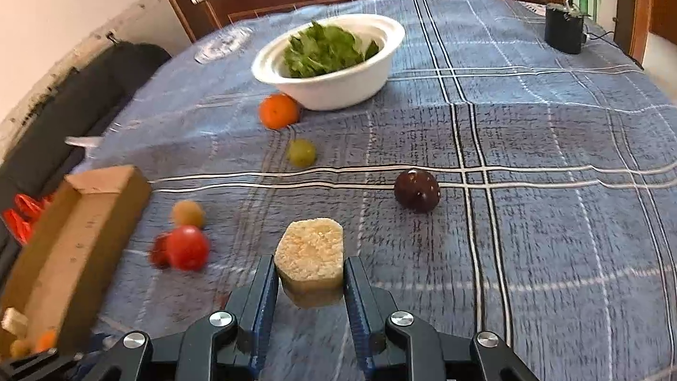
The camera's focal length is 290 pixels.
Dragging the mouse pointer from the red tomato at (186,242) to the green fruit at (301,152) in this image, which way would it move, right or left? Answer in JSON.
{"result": "right"}

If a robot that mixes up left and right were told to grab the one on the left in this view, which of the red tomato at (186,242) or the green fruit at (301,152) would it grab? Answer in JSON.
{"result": "the green fruit"}

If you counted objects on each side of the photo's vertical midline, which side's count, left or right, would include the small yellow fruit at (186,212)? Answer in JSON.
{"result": "left"}

